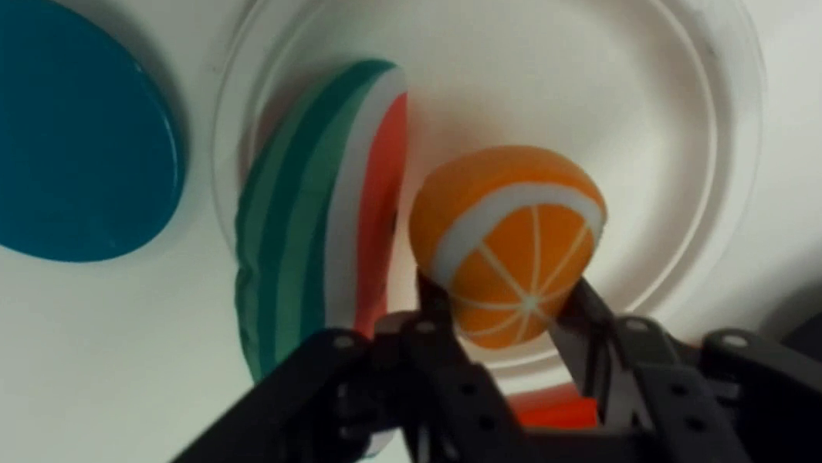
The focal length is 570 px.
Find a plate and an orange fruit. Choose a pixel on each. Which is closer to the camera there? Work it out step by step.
Plate: at (576, 52), depth ≈ 18.0 cm
Orange fruit: at (508, 216), depth ≈ 14.0 cm
Depths: 14.0 < 18.0
Closer to the camera: orange fruit
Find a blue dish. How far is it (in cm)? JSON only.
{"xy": [38, 141], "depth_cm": 19.9}
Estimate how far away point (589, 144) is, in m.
0.195
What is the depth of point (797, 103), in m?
0.187
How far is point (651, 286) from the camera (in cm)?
21.8
